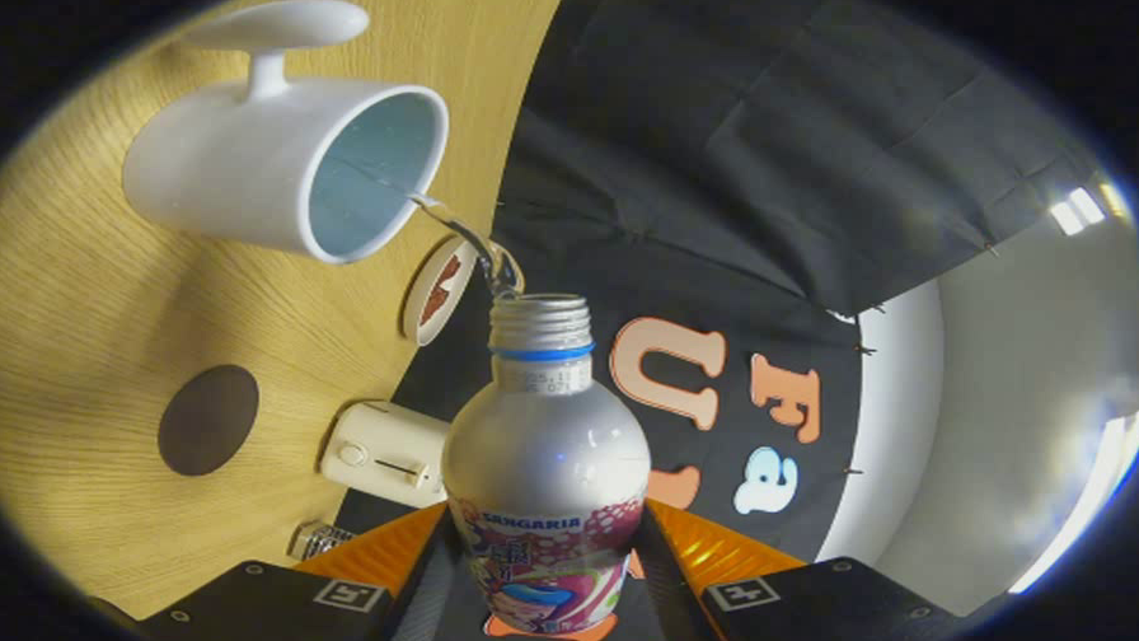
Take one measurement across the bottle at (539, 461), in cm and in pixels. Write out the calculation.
Physical size: about 6.0 cm
Edge pixels: (444, 443), (645, 482)
Apparent size = sqrt((645 - 444)^2 + (482 - 443)^2) = 205 px
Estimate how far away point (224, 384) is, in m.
0.196
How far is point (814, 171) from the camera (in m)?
0.634
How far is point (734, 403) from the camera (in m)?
0.966
